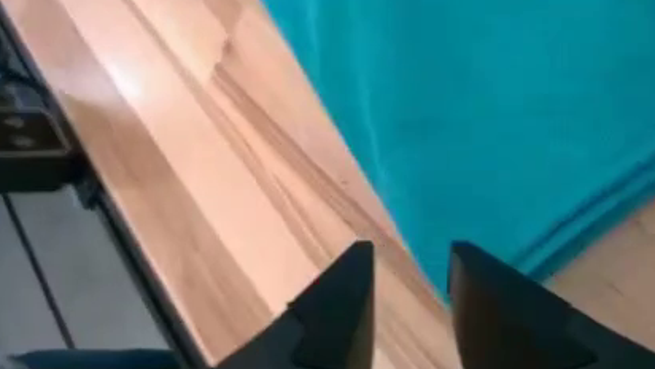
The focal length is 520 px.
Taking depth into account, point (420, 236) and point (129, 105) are 7.6 in apart.
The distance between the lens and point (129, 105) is 11.3 in.
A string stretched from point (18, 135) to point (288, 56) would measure 7.4 in.
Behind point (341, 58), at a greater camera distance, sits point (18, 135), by 4.5 in.
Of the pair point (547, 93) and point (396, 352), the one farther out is point (396, 352).
